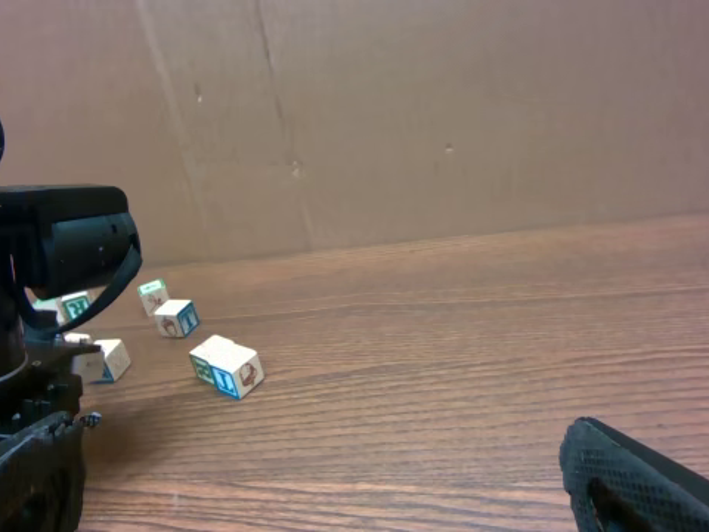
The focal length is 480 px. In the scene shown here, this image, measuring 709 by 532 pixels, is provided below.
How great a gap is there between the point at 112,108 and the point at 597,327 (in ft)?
1.990

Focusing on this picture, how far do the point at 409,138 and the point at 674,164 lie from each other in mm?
299

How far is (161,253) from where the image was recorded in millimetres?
698

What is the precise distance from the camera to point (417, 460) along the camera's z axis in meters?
0.317

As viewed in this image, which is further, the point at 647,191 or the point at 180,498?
the point at 647,191

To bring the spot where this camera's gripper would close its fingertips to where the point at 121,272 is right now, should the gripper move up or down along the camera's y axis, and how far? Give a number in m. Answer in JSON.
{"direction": "up", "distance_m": 0.030}

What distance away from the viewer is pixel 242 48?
21.53 inches

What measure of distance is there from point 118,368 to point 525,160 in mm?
498

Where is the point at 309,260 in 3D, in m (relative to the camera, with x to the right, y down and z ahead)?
(-0.059, -0.007, 0.626)

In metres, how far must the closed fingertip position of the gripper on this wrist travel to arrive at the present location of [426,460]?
0.245

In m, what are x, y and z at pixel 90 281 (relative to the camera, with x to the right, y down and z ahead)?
(-0.164, 0.010, 0.290)

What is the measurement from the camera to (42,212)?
268 millimetres

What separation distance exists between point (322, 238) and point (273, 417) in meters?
0.319

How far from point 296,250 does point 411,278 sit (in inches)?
7.66

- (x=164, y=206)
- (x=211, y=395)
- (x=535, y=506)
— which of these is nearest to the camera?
(x=535, y=506)

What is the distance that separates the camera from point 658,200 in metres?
0.573

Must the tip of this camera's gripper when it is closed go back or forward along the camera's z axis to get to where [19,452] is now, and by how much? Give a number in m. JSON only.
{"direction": "back", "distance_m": 0.021}

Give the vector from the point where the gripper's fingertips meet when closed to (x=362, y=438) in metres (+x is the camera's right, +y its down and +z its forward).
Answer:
(0.010, 0.088, 0.246)

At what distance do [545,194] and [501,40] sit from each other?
0.185 m

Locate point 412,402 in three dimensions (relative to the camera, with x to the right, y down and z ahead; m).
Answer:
(0.044, 0.103, 0.365)

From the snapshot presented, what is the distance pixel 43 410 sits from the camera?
280 mm

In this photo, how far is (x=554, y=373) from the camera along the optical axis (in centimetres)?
36.9

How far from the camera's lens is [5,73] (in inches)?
23.74

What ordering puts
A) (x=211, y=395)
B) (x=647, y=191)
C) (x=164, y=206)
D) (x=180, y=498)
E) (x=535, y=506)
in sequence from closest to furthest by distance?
1. (x=535, y=506)
2. (x=180, y=498)
3. (x=211, y=395)
4. (x=647, y=191)
5. (x=164, y=206)

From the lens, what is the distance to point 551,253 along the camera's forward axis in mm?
540

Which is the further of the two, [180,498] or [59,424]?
[180,498]

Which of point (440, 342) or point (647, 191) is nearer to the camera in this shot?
point (440, 342)
